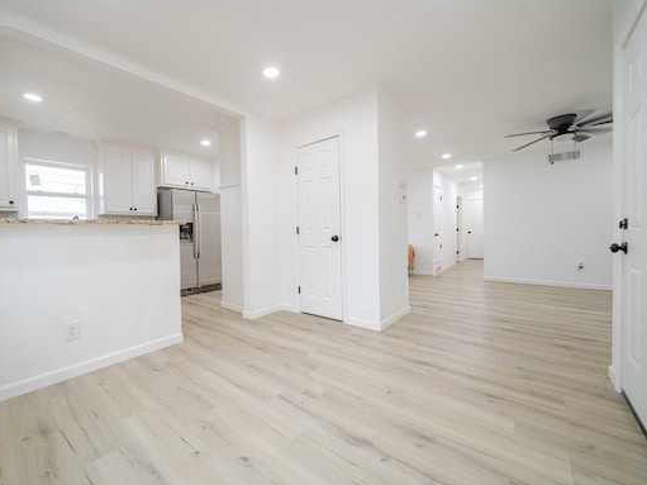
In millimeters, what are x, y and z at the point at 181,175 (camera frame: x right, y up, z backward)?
(-2705, 1264, -4844)

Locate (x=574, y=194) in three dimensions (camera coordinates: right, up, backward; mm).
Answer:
(4368, 865, -5509)

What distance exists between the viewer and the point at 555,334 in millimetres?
2980

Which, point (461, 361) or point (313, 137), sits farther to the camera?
point (313, 137)

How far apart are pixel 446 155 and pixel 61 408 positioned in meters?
6.60

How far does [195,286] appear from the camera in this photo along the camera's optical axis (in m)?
4.69

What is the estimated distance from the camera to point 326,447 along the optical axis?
134 cm

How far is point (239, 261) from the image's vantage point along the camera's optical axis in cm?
361

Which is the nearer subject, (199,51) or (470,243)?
(199,51)

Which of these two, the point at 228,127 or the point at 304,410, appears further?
the point at 228,127

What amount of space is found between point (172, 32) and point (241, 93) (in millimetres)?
970

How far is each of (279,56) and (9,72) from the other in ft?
8.49

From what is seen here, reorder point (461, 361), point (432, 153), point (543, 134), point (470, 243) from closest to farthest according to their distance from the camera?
point (461, 361), point (543, 134), point (432, 153), point (470, 243)

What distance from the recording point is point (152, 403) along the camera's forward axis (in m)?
1.58

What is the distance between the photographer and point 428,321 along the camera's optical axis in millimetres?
3339

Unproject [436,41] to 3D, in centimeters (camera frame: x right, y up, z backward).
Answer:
(87, 163, -234)

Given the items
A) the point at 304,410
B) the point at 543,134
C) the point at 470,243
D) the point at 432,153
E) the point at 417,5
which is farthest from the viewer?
the point at 470,243

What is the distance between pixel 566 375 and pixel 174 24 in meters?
3.74

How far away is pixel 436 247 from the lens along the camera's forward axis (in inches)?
275

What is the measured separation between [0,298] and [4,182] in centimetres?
275

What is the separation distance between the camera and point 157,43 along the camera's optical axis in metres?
2.02

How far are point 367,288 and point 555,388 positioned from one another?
154cm

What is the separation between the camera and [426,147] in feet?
17.7
